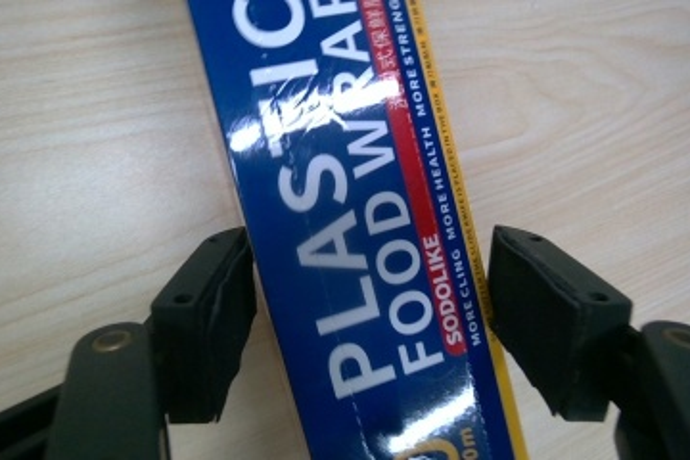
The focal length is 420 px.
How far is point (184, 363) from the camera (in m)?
0.070
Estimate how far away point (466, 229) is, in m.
0.091
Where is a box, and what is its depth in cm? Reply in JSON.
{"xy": [326, 91], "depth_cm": 8.4}
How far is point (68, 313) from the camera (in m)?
0.121
